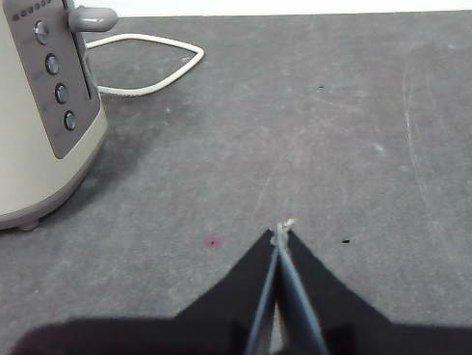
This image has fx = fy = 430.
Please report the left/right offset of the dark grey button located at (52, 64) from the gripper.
5.9 in left

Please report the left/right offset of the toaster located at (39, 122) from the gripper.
6.0 in left

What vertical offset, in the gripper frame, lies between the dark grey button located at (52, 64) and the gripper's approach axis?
1.0 in up

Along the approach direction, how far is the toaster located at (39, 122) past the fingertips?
~5.7 in

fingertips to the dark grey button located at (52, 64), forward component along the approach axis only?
~6.6 in

